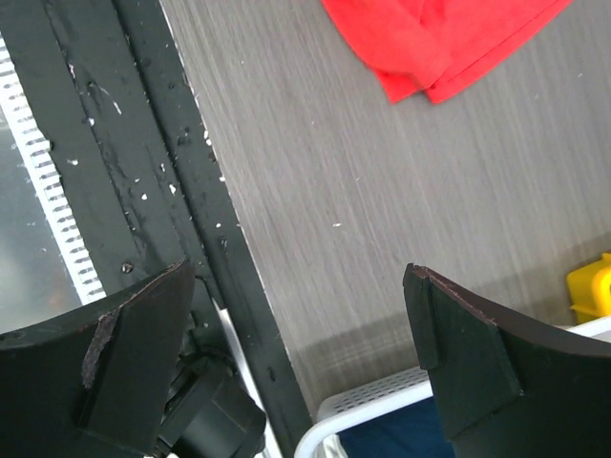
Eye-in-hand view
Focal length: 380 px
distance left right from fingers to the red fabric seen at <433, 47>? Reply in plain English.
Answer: Laterally, the red fabric seen at <433, 47> lies away from the gripper tips by 13cm to the right.
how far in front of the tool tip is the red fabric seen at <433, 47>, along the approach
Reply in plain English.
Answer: In the gripper's forward direction, the gap from the tips to the red fabric seen at <433, 47> measures 29cm.
